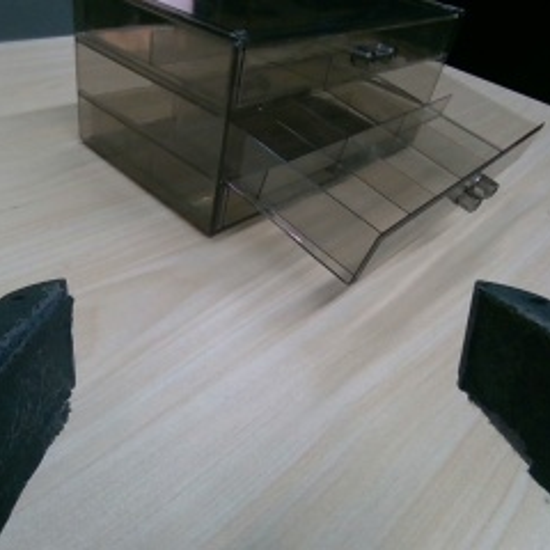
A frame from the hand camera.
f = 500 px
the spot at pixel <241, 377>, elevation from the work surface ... 0 inches
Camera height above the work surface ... 7 inches
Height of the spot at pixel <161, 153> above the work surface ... 1 inch
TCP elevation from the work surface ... 4 inches
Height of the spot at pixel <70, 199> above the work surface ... 0 inches
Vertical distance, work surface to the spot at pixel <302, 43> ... 4 inches
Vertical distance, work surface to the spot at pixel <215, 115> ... 3 inches
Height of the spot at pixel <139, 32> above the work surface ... 3 inches
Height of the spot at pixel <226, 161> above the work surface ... 2 inches
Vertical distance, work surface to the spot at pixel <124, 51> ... 3 inches
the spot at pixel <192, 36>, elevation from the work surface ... 4 inches
